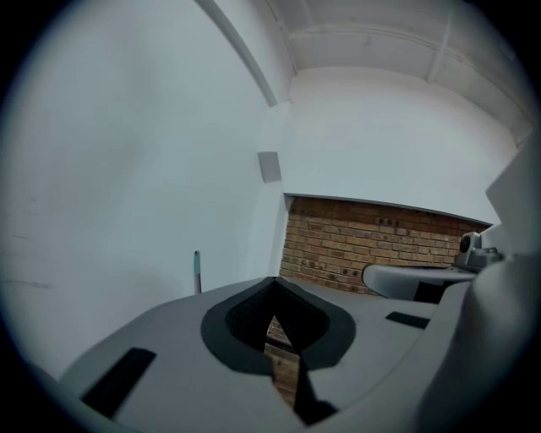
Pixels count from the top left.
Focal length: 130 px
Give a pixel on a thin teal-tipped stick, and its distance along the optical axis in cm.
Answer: (196, 269), 48.6 cm
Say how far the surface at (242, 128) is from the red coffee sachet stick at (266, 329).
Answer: The camera can't see the red coffee sachet stick from here.
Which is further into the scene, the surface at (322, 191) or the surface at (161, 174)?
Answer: the surface at (322, 191)
